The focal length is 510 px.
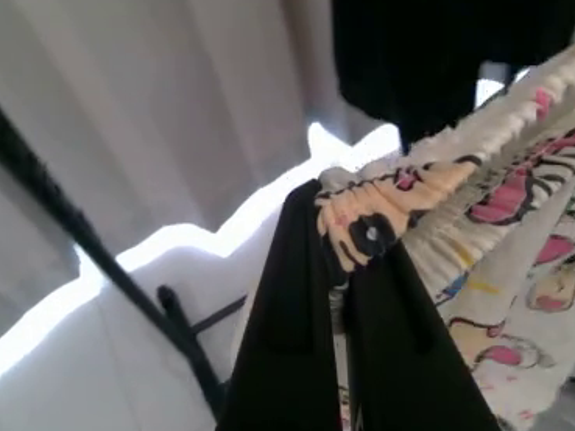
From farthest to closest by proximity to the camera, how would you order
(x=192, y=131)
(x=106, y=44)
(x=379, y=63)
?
(x=192, y=131) → (x=106, y=44) → (x=379, y=63)

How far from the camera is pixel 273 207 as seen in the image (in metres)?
1.193

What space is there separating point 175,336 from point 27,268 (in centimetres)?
49.0

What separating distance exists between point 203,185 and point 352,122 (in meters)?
0.406

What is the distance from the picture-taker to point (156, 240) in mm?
1185

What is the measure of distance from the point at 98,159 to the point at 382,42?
0.655 m

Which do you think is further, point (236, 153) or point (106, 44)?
point (236, 153)

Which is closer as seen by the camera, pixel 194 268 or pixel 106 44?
pixel 106 44

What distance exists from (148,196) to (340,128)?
0.498 m

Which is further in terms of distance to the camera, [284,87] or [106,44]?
[284,87]

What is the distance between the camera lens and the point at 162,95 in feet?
3.312

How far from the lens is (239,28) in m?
1.006

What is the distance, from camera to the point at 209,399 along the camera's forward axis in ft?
3.062

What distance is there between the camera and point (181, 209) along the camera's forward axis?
1201mm

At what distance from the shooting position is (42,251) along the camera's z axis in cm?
109.6

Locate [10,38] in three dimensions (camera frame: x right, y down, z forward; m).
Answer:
(-0.454, -0.291, 0.810)

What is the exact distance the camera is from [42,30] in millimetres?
830

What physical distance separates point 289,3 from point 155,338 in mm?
746

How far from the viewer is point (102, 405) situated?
3.213 feet

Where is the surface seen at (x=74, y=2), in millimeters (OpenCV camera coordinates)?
(-352, -353, 820)

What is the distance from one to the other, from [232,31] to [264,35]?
71 millimetres

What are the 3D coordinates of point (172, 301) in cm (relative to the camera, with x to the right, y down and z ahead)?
(-24.4, 18.1, 106.6)

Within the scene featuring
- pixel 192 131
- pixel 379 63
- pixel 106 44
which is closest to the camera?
pixel 379 63
